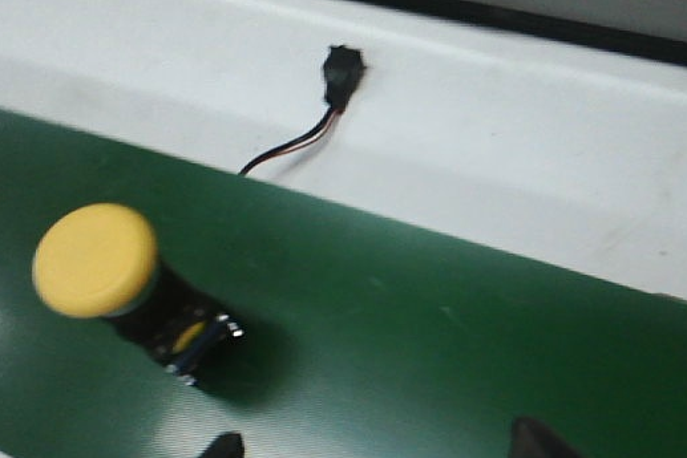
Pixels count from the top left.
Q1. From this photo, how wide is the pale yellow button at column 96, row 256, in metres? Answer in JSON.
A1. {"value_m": 0.034}

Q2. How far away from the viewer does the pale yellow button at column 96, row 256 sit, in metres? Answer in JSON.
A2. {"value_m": 0.185}

